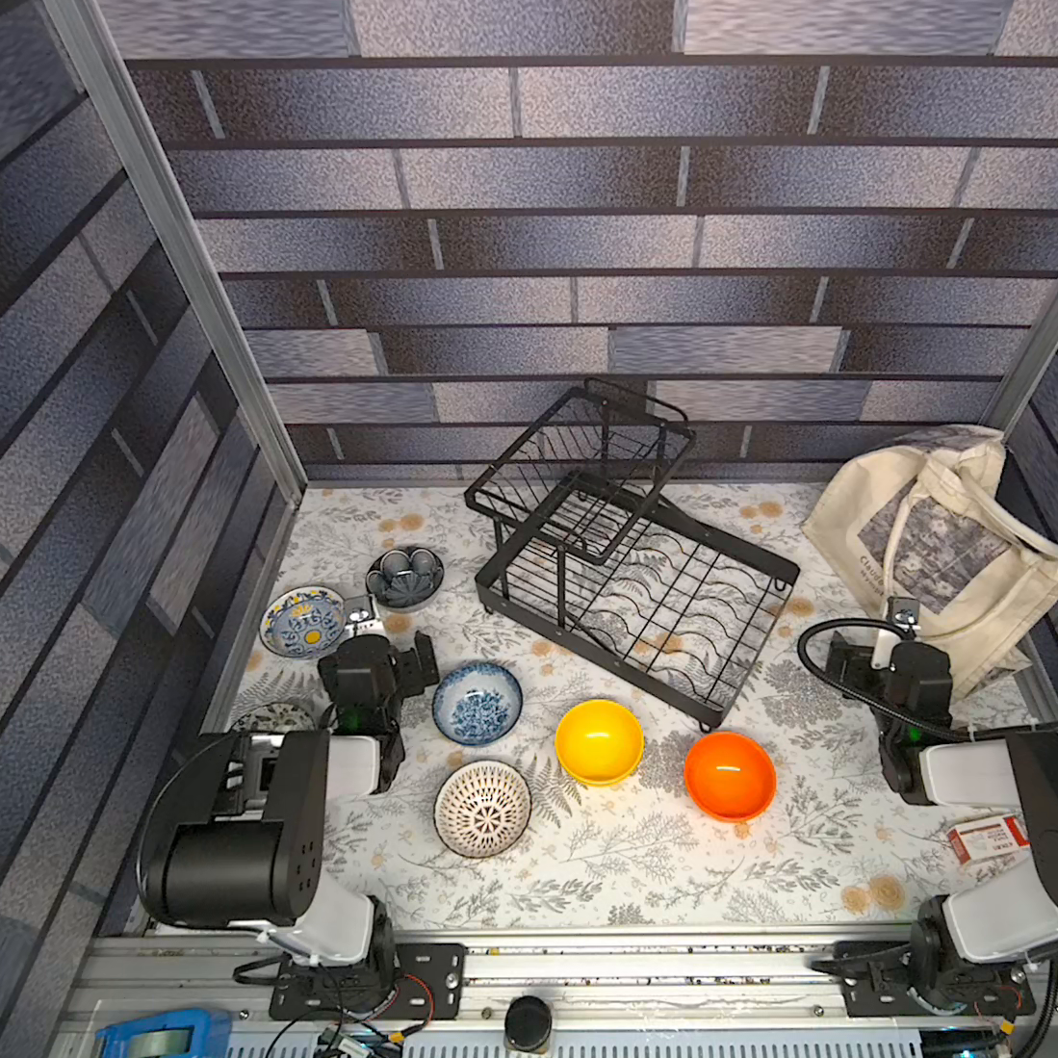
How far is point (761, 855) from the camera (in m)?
0.843
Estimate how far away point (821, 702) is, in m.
0.975
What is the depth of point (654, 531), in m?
1.163
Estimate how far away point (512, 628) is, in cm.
104.5
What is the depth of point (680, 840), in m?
0.852
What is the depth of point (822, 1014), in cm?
73.6
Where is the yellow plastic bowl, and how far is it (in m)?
(598, 742), 0.910 m
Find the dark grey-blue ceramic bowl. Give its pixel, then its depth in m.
(400, 576), 1.082 m
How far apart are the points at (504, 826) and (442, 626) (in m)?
0.325
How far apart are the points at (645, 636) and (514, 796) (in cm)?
29.6
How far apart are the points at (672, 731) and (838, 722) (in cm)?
23.0
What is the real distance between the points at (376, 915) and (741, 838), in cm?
43.2
